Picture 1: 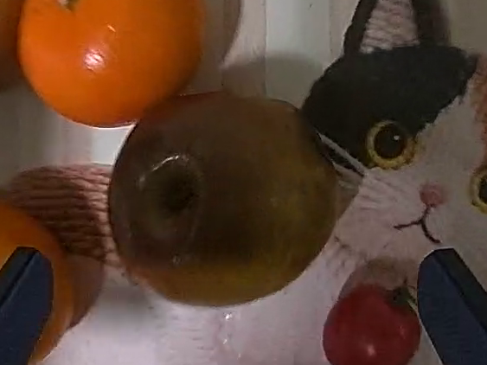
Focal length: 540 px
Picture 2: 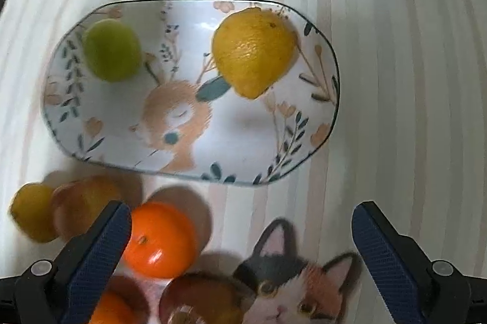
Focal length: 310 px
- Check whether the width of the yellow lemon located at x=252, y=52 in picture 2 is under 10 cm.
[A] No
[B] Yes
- [B] Yes
